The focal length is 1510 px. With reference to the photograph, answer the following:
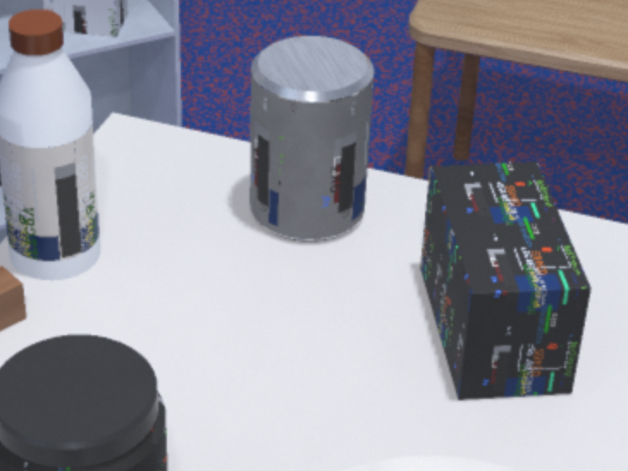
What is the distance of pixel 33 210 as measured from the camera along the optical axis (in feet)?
2.88

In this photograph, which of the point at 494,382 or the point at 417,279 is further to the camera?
the point at 417,279

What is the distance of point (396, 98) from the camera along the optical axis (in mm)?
2776

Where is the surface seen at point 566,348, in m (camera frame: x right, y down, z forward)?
(0.137, 0.061, 0.822)

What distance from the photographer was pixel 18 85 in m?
0.84

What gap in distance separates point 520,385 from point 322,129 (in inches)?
7.51

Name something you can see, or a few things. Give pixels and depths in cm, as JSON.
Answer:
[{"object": "box", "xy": [503, 281], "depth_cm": 79.9}, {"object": "can", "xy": [310, 136], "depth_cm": 89.6}, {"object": "jar", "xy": [80, 470], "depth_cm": 65.6}]

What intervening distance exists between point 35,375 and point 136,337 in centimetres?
19.0

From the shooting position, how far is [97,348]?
697 millimetres

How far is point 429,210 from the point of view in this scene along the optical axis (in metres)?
0.89

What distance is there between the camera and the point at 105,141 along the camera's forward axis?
40.61 inches

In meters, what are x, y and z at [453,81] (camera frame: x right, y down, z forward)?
(0.260, -0.288, 2.831)

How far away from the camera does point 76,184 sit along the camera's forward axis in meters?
0.88

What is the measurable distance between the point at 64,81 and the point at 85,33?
114.5 centimetres

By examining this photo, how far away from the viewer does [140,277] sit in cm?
91.4

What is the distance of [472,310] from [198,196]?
0.25m
